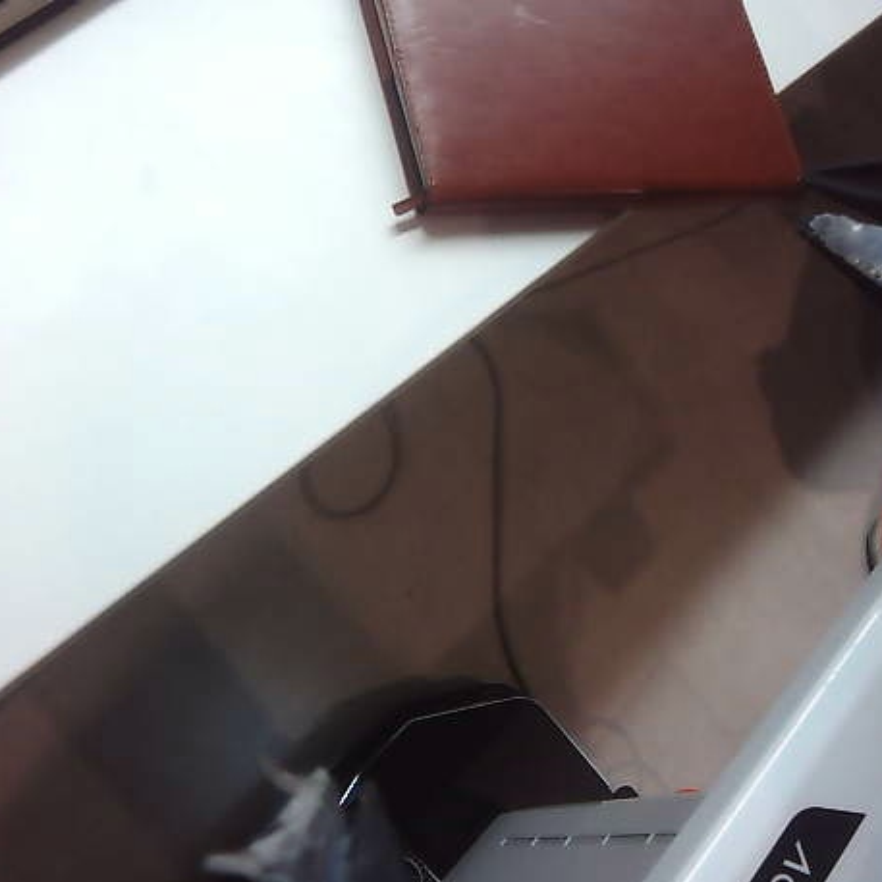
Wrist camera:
**Should the gripper head left in the camera's view if it wants to get sideways closer to the red book?**
No

**If you stood in front of the camera facing into its lens, which hand would be on the side of the red book: left or right?**
Left

